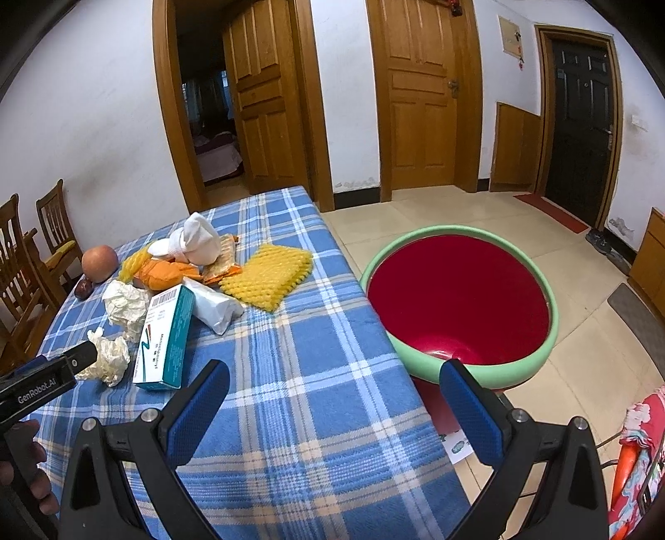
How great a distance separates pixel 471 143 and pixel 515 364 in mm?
2254

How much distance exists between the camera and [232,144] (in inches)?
111.45

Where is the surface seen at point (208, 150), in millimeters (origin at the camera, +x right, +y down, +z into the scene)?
(-1743, -1928, 2863)

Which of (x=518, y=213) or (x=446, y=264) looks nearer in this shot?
(x=446, y=264)

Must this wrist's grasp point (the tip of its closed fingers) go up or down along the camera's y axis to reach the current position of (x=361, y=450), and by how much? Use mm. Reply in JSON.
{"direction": "down", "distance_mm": 61}

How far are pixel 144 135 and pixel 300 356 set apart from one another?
1732 mm

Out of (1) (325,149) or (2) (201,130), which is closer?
(1) (325,149)

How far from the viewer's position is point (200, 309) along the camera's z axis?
0.209 metres

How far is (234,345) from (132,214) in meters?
1.797

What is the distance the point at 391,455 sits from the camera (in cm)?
12.6

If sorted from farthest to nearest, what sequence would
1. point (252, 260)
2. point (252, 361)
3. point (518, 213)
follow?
point (518, 213), point (252, 260), point (252, 361)

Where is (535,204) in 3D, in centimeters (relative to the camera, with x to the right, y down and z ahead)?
(193.1, -81.0, 177.8)

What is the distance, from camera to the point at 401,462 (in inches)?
4.81

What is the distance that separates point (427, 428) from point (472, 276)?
291 millimetres

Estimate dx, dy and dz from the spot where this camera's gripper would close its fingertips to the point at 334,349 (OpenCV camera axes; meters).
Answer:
(0.000, 0.010, 0.063)

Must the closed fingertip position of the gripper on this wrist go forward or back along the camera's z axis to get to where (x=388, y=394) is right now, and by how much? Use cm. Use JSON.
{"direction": "forward", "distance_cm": 2.9}

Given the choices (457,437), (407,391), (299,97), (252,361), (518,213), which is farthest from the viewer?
(518,213)

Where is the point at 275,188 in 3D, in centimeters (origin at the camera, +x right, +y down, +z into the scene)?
(-50.2, -86.8, 205.3)

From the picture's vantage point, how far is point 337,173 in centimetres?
158.9

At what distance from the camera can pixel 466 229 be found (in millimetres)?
325

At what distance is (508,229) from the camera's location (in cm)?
141.6

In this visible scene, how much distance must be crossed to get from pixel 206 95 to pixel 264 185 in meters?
2.242

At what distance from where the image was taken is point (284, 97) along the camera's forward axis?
142.0cm

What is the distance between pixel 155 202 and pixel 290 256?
65.23 inches

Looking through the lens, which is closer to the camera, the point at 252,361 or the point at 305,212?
the point at 252,361

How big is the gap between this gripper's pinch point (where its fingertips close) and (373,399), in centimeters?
5.3

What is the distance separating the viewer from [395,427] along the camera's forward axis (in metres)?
0.140
